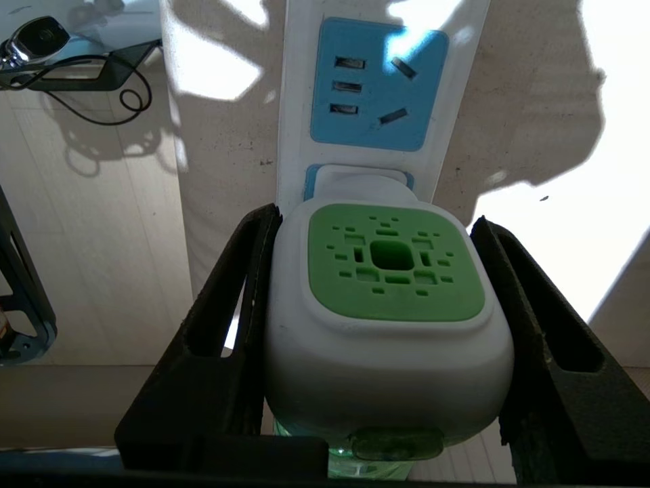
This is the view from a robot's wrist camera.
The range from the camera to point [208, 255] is 0.196 m.
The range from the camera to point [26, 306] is 0.381 m.
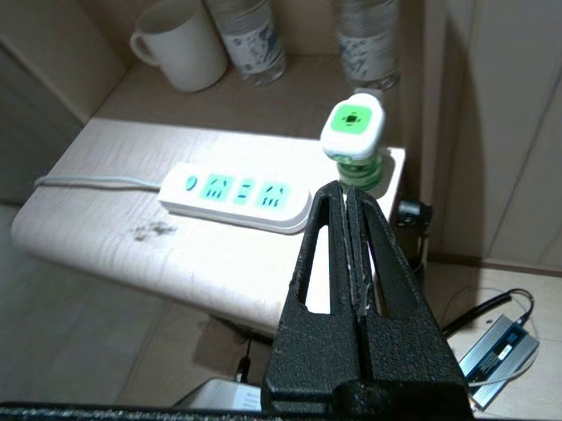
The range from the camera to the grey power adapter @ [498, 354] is 0.832 m.
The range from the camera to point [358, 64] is 0.421 m.
